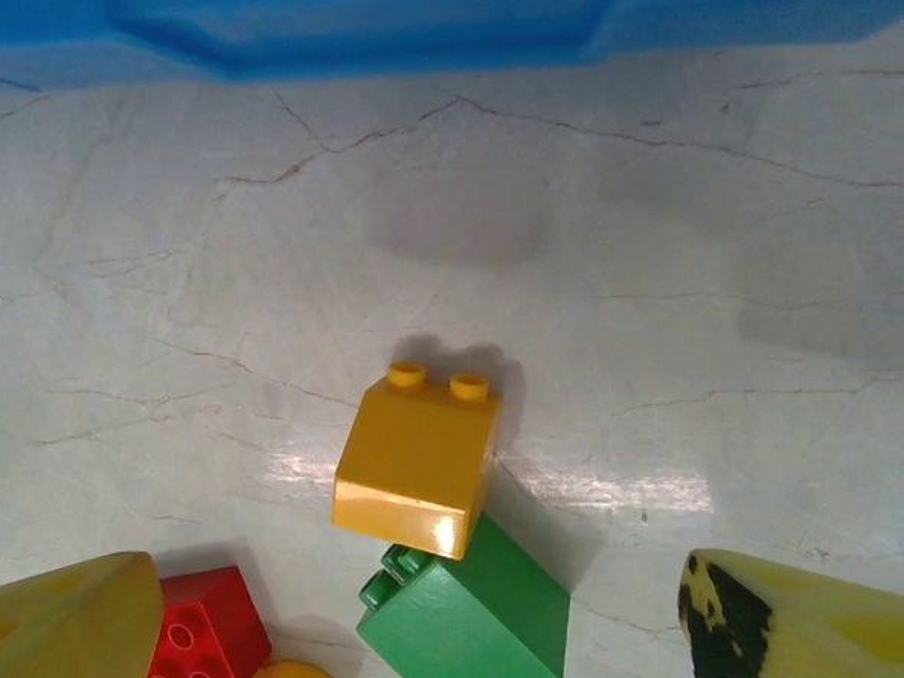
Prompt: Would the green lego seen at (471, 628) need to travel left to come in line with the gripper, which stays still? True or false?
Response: True.

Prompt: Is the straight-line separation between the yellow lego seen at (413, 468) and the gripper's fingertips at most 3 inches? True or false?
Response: True.

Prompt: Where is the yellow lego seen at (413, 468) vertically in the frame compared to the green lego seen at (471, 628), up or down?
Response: up

